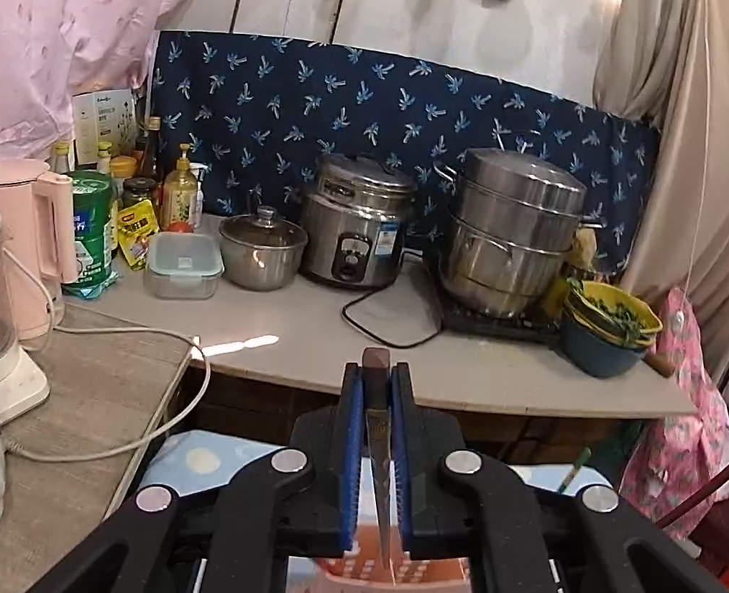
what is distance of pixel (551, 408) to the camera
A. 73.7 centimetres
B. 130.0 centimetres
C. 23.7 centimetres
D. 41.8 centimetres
A
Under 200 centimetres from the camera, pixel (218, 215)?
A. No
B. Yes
B
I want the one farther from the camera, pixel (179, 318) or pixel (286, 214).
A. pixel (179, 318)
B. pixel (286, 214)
B
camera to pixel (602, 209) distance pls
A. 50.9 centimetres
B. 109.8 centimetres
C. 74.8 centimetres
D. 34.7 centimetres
B
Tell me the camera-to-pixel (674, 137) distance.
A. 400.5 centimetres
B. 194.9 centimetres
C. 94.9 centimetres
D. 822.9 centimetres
C
